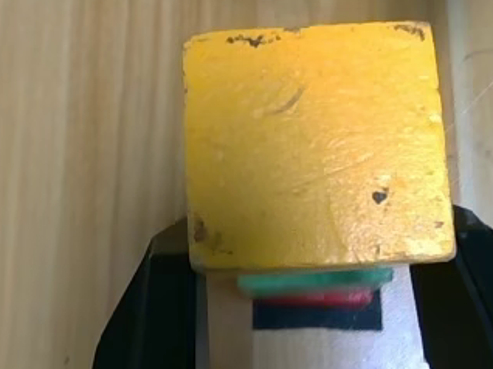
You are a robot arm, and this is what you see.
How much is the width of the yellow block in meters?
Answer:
About 0.04 meters across.
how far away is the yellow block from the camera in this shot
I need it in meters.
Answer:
Roughly 0.10 meters from the viewpoint.
